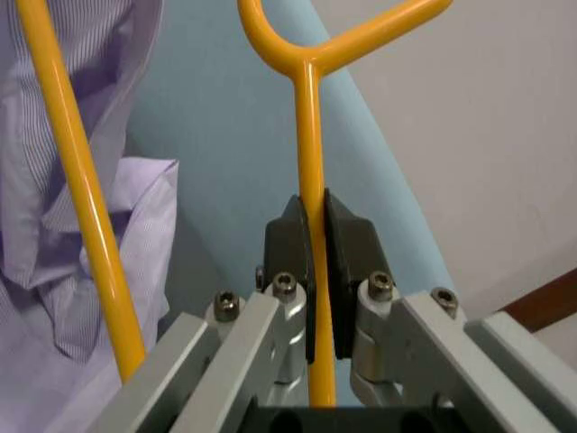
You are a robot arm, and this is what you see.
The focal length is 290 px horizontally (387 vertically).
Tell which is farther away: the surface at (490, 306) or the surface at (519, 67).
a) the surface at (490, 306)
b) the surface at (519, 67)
a
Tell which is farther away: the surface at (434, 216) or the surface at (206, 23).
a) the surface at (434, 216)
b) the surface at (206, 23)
a
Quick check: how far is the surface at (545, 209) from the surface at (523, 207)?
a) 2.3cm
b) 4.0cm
b
